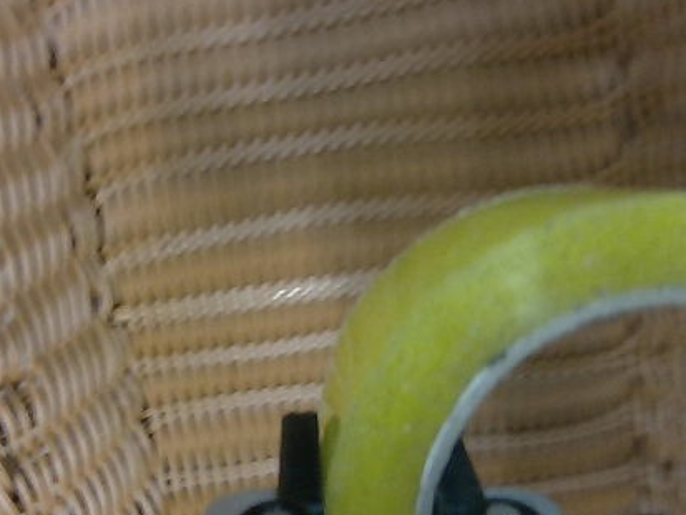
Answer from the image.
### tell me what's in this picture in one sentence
a gripper has its dark fingers around the side of a curved yellow-green ring with a pale inner edge, probably a roll of tape, over a tan wicker surface.

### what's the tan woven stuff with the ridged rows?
wicker, like a woven basket

### Work out how far point <133, 509> is from the camera's viewpoint. Use m.
0.239m

### The tape at pixel <517, 274> is how far from point <534, 299> in m?
0.005m

### Tell me the distance from the viewpoint to the tape at pixel <517, 274>. Use m.
0.116m

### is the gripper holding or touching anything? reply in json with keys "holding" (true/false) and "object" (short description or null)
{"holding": true, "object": "yellow-green ring-shaped thing, looks like a roll of tape"}

